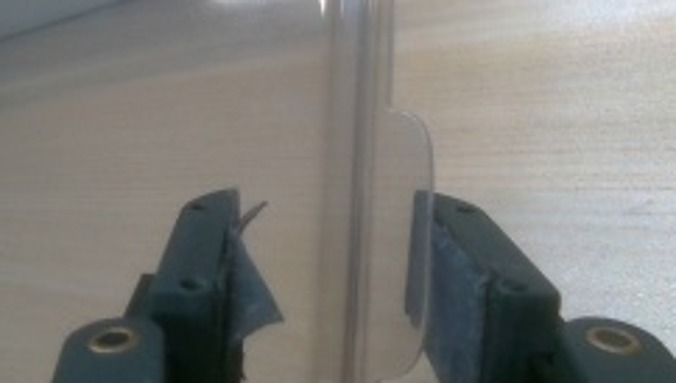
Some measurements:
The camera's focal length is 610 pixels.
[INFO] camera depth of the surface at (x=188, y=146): 185 millimetres
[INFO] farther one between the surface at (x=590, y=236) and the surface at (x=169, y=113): the surface at (x=169, y=113)
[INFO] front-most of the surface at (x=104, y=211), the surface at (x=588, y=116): the surface at (x=588, y=116)
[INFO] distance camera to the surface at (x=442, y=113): 160 millimetres
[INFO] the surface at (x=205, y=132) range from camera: 184 millimetres
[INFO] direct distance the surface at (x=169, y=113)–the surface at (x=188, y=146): 18 millimetres
